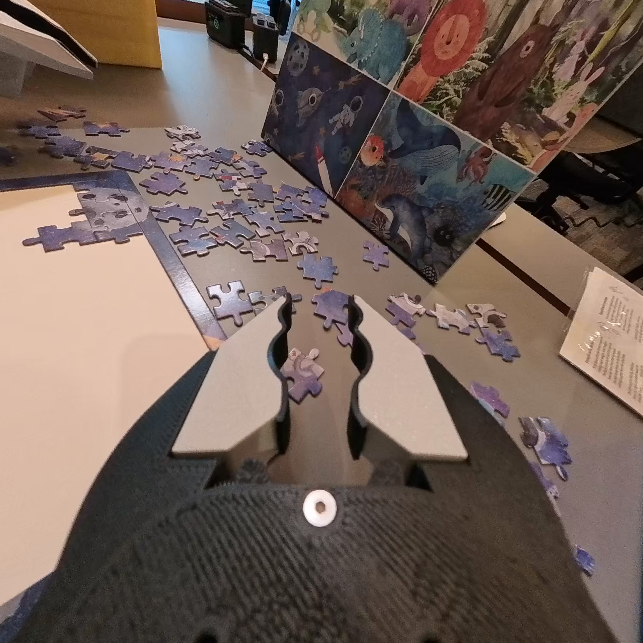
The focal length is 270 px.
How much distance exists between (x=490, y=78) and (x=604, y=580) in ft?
1.11

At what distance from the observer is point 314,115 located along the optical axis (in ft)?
1.00

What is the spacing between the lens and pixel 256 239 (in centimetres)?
25.1

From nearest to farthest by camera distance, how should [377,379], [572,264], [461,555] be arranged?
[461,555] < [377,379] < [572,264]

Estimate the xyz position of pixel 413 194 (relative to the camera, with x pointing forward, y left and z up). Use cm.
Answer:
(26.1, -8.9, 12.3)

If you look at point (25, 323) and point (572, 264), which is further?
point (572, 264)

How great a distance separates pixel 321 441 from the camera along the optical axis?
0.533 ft

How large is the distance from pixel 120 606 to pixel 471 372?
0.766 feet

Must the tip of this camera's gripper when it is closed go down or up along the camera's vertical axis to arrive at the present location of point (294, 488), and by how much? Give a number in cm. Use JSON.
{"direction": "down", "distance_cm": 4.7}

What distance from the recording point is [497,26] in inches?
7.85

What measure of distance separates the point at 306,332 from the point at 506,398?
0.540 feet

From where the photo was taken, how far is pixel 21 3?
0.21 m

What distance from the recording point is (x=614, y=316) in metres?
0.31

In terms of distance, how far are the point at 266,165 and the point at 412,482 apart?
361 mm

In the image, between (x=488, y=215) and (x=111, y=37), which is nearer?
(x=488, y=215)

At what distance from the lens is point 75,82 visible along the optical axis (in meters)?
0.34

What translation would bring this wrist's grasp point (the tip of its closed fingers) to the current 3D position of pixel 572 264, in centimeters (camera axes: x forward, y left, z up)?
(20.5, -33.2, 6.1)

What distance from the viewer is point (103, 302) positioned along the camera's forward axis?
181mm

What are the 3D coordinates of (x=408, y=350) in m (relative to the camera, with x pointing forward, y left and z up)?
(0.095, -0.031, -0.010)

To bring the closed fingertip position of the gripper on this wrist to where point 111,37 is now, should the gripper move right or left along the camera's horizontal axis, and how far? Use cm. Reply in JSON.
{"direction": "left", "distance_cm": 28.6}

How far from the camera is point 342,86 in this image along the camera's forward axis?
279 mm

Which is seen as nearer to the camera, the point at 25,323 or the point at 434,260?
the point at 25,323

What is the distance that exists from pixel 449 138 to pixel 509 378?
21.1 centimetres

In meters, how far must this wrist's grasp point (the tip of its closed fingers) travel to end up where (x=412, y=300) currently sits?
0.13

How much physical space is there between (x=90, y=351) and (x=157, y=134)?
0.935ft

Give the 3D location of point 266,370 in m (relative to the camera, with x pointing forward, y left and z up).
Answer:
(0.086, 0.017, -0.016)

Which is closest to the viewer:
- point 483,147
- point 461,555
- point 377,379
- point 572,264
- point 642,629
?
point 461,555
